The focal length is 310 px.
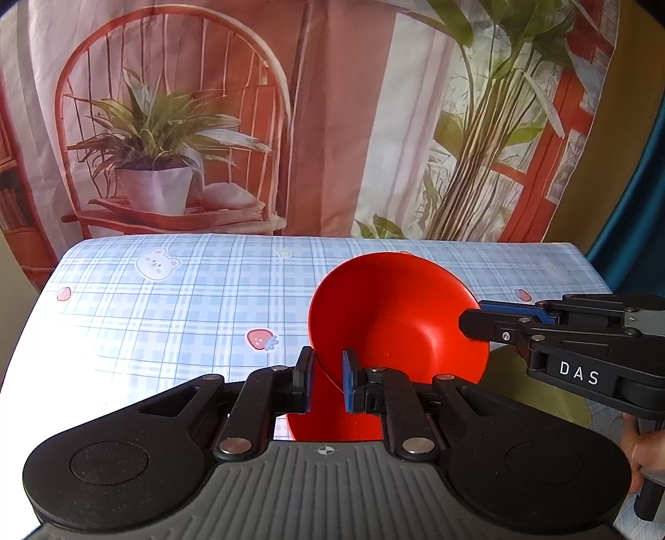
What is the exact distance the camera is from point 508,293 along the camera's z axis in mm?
368

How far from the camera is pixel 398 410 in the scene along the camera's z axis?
0.242ft

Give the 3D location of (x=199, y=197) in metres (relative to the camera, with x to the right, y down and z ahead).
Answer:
(-0.194, -0.125, 0.441)

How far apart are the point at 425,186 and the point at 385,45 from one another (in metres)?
0.23

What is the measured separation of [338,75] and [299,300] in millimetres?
279

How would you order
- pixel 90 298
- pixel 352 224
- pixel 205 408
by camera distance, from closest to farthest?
pixel 205 408
pixel 90 298
pixel 352 224

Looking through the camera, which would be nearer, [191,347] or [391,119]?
[191,347]

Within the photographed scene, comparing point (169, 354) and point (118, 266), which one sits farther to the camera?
point (118, 266)

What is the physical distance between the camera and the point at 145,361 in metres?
0.25

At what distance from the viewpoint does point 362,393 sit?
10.4cm

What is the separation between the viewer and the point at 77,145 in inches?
13.58

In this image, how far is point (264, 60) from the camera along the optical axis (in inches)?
12.07

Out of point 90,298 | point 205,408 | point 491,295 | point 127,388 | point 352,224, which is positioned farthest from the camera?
point 352,224

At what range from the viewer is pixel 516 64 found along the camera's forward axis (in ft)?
0.96

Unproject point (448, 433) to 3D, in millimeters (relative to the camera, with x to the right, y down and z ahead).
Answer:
(33, 41, 71)

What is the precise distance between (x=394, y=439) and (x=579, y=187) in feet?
2.08

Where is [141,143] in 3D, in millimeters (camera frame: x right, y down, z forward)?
(-267, -195, 364)

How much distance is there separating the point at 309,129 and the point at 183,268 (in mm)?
240

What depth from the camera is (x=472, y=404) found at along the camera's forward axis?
80 mm

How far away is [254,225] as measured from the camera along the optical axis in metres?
0.49

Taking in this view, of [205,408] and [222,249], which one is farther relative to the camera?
[222,249]

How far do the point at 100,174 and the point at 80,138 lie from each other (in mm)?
75

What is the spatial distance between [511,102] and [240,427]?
1.606 ft
